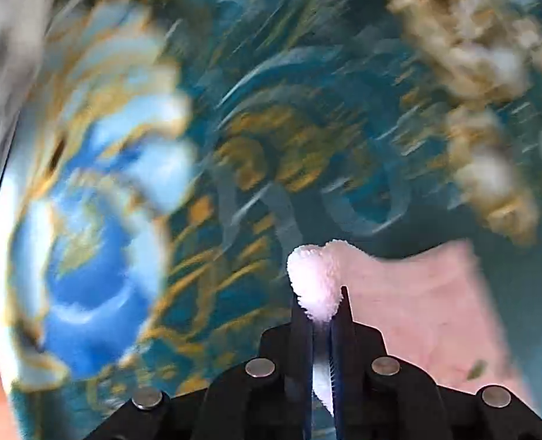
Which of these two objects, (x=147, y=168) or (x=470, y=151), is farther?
(x=470, y=151)

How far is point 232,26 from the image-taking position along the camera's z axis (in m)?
0.21

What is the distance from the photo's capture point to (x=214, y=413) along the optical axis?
65 millimetres

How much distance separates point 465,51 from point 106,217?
0.33 meters

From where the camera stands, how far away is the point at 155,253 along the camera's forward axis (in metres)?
0.17

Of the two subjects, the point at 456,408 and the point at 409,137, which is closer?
the point at 456,408

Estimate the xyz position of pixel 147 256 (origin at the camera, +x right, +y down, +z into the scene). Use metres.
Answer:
(-0.060, 0.018, 0.166)

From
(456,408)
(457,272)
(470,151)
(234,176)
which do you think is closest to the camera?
(456,408)

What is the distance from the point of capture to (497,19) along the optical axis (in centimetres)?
31.9

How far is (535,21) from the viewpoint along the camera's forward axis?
35.6 centimetres

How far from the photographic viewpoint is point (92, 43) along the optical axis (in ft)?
0.58

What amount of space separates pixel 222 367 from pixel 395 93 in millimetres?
214

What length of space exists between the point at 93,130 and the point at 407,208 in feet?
0.63

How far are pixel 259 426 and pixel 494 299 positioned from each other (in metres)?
0.23

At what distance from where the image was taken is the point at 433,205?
227 millimetres

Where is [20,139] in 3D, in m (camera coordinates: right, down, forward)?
(-0.137, -0.041, 0.156)

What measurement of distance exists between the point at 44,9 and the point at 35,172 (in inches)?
3.30

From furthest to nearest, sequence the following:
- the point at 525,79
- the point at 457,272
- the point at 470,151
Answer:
the point at 525,79 > the point at 470,151 > the point at 457,272

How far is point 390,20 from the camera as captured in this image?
256mm

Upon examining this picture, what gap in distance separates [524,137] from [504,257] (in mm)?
136

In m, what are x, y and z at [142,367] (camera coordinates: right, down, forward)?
(-0.063, 0.070, 0.154)

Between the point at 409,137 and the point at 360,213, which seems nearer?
the point at 360,213

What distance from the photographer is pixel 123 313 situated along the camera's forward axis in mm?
157
